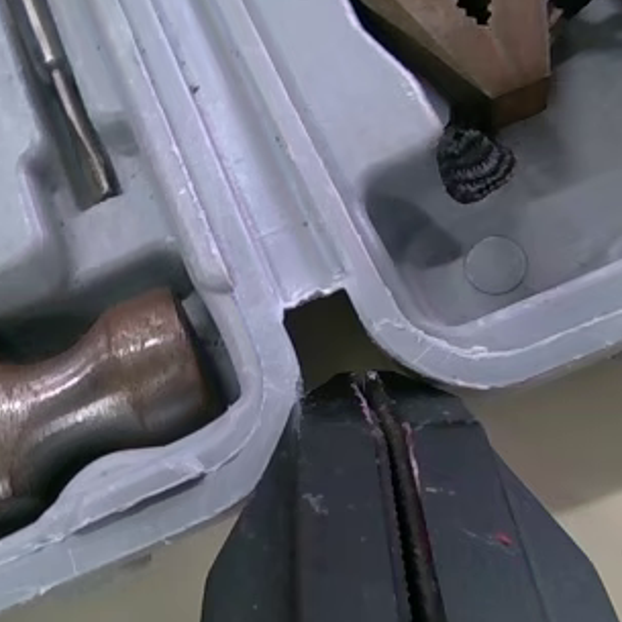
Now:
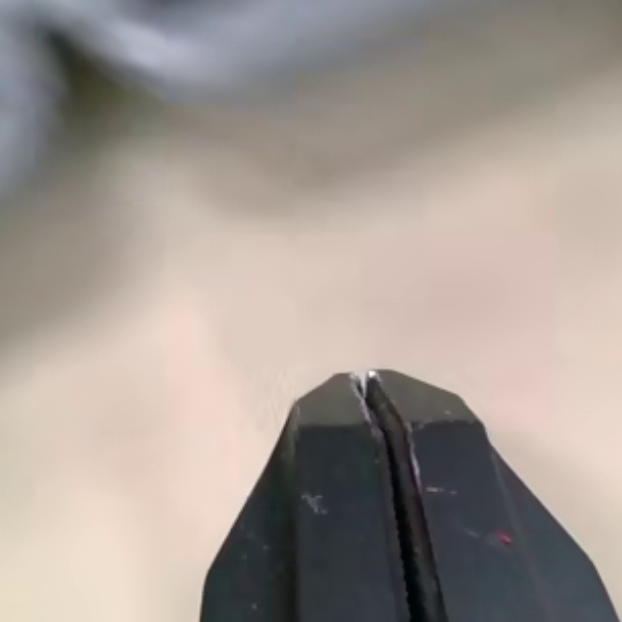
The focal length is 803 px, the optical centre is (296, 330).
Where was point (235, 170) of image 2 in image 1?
hidden
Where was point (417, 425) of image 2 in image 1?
on the gripper
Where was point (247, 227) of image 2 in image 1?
hidden
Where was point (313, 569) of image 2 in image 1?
on the gripper
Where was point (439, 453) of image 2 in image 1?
on the gripper
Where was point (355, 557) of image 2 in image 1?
on the gripper
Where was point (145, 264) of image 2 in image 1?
hidden
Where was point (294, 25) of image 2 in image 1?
[572, 356]
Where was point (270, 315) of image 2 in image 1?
out of view
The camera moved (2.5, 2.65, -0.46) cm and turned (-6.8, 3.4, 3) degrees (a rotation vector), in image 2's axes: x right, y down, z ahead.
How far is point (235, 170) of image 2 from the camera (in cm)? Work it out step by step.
Same point in image 1: hidden, so can't triangulate
Depth by eye: about 10.2 cm
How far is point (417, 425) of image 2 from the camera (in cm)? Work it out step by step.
Same point in image 1: it moves with the camera, so can't triangulate
Depth by eye: about 7.8 cm
